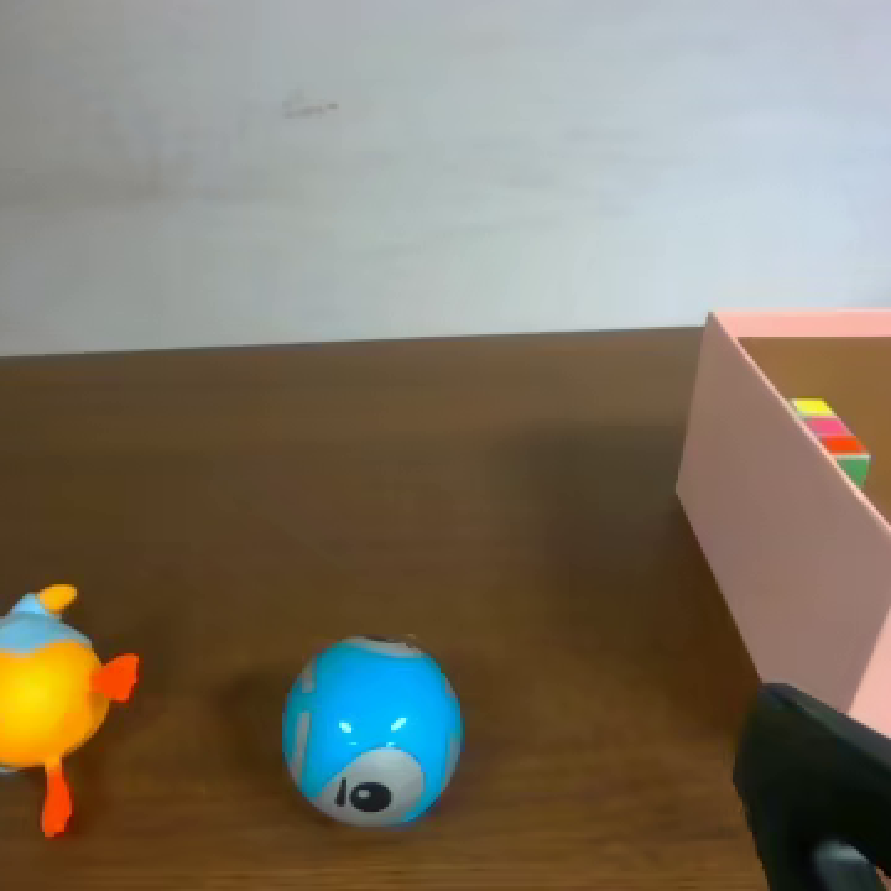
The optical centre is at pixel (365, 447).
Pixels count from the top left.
Quick one: the orange toy relative to the gripper fingertips, in cm, axes x forward, y right, z up?

(17.6, -11.5, -4.2)

Find x, y, z, in cm, such that the ball is at the fingertip point plus (x, y, z) along the camera axes x forward, y right, z up.

(14.8, 0.3, -4.5)

